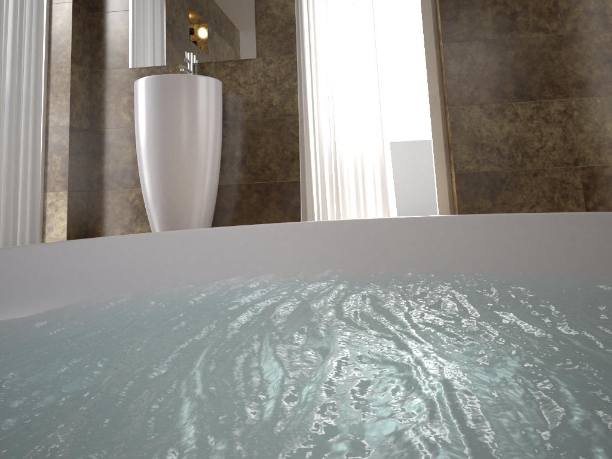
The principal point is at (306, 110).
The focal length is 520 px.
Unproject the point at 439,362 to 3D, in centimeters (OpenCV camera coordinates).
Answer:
(16, 29, 61)

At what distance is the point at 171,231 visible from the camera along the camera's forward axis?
1313 mm

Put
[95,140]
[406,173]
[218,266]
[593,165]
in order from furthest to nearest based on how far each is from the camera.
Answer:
[406,173] → [95,140] → [593,165] → [218,266]

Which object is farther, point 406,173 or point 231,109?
point 406,173

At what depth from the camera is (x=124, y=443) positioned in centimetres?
46

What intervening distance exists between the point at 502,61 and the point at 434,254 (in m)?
1.75

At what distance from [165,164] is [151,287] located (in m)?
1.37

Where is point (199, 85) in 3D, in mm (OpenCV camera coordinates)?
(-537, -126, 2600)

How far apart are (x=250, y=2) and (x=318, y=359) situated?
2560mm

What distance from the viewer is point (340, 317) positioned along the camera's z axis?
2.84 feet

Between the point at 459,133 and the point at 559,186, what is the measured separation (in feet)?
1.86

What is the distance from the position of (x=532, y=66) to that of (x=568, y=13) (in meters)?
0.36

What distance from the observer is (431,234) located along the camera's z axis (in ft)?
4.58

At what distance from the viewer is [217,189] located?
289 cm

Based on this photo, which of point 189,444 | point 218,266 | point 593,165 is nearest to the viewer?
point 189,444

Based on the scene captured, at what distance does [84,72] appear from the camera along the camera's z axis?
303cm

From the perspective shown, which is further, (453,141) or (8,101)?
(453,141)

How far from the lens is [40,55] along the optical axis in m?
2.58

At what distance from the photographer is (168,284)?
3.97 ft

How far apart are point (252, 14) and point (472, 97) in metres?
1.33

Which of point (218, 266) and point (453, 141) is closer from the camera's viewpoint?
point (218, 266)

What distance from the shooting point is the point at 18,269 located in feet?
3.36

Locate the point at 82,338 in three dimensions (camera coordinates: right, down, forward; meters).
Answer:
(-0.34, 0.35, 0.79)
